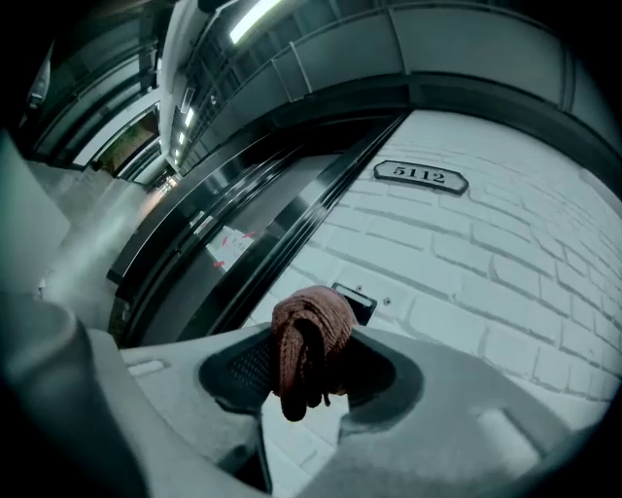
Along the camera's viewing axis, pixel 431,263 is 0.21 m out.
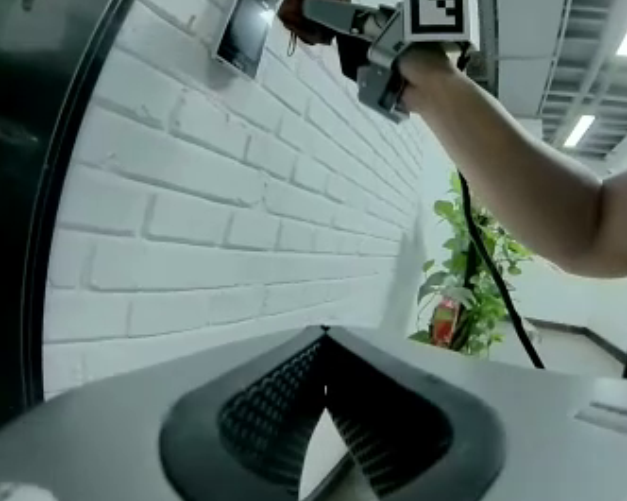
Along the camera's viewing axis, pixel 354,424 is 0.10 m out.
